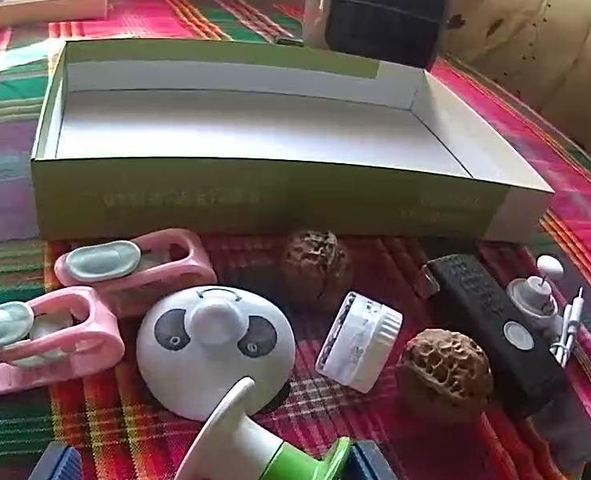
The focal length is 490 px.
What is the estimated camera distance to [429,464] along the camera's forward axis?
135mm

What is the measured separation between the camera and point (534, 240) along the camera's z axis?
0.261 meters

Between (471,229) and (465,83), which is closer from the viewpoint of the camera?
(471,229)

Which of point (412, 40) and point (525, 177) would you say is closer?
point (525, 177)

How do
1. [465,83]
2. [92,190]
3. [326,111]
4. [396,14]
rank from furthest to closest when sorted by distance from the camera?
[465,83] → [396,14] → [326,111] → [92,190]

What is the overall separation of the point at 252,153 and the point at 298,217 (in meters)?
0.066

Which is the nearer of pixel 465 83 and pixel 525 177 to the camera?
pixel 525 177

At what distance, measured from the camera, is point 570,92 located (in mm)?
765

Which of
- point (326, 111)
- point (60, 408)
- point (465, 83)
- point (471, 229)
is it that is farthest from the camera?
point (465, 83)

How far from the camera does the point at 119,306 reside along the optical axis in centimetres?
13.7

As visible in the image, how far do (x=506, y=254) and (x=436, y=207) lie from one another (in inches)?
2.19

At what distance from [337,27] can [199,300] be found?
0.302 m

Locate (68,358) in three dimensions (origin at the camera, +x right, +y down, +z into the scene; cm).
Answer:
(-6.4, 3.3, 12.6)

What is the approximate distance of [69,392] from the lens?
124 mm

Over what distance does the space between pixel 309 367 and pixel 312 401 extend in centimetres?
1.3

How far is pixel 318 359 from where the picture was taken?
0.144m

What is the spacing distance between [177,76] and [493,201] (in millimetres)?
193

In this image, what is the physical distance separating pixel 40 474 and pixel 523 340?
0.505ft

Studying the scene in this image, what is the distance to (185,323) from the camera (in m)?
0.129

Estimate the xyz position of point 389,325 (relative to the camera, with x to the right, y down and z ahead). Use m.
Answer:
(0.028, 0.024, 0.139)

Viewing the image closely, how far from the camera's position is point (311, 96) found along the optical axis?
32.1cm

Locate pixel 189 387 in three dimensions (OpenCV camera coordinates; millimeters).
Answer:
(-28, 39, 125)

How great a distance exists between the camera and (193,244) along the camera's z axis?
15.3 cm
